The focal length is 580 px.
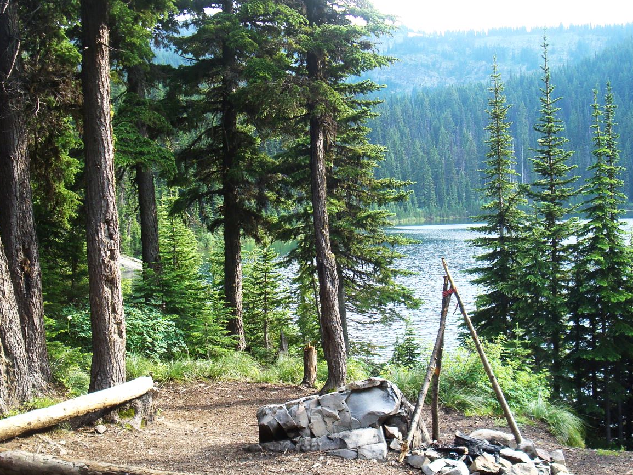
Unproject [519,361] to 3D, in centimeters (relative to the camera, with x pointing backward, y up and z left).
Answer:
(-1283, -279, -457)

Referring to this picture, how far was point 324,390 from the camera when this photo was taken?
1059 cm

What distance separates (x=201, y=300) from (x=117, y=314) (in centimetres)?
665

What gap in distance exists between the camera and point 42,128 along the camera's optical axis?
354 inches

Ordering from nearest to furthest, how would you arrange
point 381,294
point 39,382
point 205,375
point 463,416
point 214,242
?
1. point 39,382
2. point 463,416
3. point 205,375
4. point 381,294
5. point 214,242

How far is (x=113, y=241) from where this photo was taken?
7583 mm

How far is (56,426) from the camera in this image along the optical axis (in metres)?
6.64

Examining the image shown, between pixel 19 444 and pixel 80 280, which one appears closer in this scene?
pixel 19 444

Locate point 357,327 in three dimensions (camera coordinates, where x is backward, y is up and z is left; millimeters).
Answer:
(-29615, -4674, -2103)

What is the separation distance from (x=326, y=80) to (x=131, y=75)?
185 inches

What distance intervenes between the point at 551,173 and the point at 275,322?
39.7 feet

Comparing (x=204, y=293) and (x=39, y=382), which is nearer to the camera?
(x=39, y=382)

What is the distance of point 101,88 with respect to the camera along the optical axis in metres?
7.55

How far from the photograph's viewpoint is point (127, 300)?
13235 millimetres

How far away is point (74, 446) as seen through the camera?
6.35 m

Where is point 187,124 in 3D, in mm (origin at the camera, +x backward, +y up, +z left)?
(-14713, 2843, 3257)

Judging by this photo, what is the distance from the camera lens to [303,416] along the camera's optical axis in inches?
269

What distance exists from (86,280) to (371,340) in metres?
16.1

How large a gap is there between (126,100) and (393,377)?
833 centimetres

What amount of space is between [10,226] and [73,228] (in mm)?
5538

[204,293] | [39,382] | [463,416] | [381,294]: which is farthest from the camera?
[381,294]

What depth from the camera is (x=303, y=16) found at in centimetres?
1103

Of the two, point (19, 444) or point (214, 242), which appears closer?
point (19, 444)
